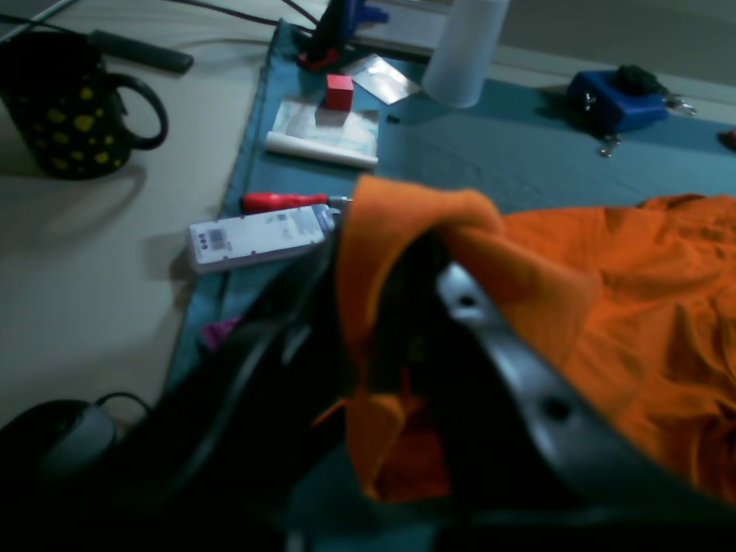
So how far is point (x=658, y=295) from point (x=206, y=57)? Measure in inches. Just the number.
22.9
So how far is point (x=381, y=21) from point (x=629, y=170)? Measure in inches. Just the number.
15.9
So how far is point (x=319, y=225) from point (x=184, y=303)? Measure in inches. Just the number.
5.3
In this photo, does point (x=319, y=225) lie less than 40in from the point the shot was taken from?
yes
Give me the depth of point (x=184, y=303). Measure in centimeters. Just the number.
36.1
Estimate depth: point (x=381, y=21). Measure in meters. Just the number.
0.643
